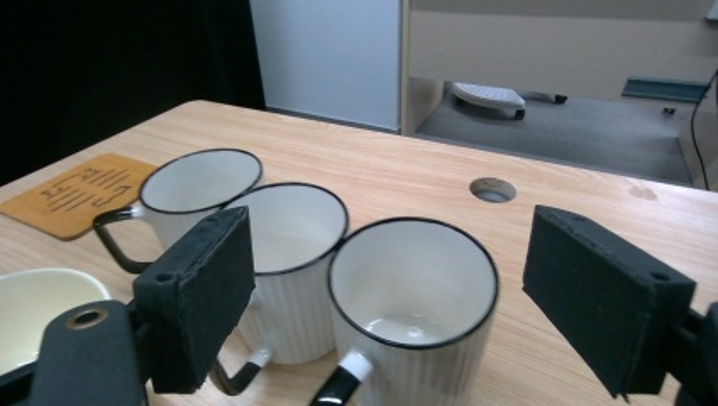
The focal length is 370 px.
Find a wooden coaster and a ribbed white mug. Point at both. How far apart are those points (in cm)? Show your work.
Wooden coaster: pixel (58, 207), depth ≈ 41.1 cm
Ribbed white mug: pixel (297, 212), depth ≈ 26.2 cm
Offset across the image ≈ 29.4 cm
Depth offset = 41.1 - 26.2 = 14.9 cm
Straight-line distance = sqrt(offset across the image^2 + depth offset^2) = sqrt(29.4^2 + 14.9^2) = 33.0 cm
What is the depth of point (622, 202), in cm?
38.1
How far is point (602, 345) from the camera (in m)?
0.07
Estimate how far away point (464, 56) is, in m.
1.41
